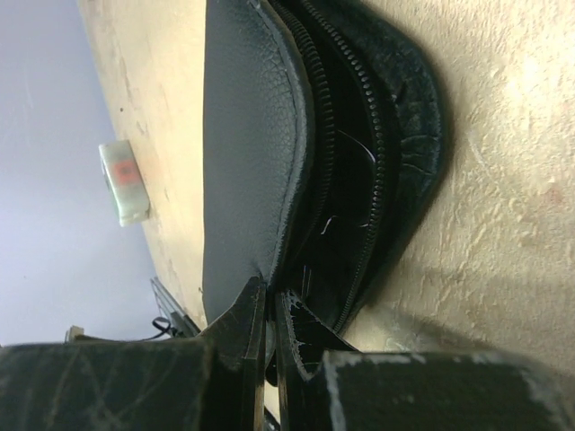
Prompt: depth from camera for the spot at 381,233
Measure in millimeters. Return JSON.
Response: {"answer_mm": 122}

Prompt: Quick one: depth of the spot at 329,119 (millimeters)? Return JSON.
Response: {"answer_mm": 109}

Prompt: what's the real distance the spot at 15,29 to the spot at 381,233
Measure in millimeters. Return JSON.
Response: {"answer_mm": 789}

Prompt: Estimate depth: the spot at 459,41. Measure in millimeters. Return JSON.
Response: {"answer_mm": 85}

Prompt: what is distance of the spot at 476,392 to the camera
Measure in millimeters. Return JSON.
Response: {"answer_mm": 31}

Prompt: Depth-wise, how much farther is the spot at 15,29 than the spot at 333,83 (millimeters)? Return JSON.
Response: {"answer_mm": 534}

